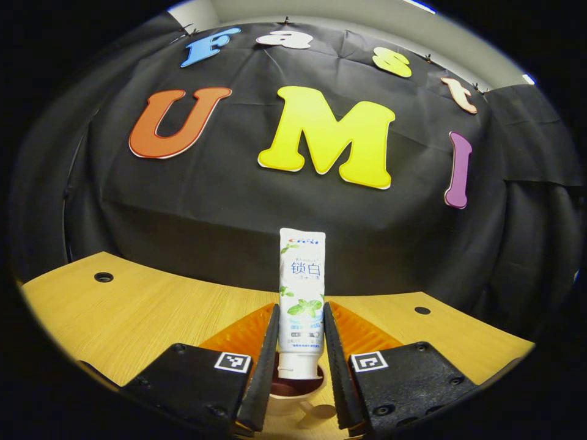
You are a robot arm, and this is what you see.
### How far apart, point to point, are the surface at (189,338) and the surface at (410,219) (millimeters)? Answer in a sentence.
A string stretched from the surface at (189,338) to the surface at (410,219) would measure 606 mm.

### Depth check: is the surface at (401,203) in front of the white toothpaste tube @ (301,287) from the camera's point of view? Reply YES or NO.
NO

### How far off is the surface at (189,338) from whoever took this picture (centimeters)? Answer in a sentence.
Looking through the camera, the surface at (189,338) is about 21.9 cm away.

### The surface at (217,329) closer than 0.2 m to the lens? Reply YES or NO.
NO

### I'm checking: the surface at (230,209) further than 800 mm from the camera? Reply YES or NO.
NO

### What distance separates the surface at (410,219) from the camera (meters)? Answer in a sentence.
The estimated depth of the surface at (410,219) from the camera is 0.489 m.

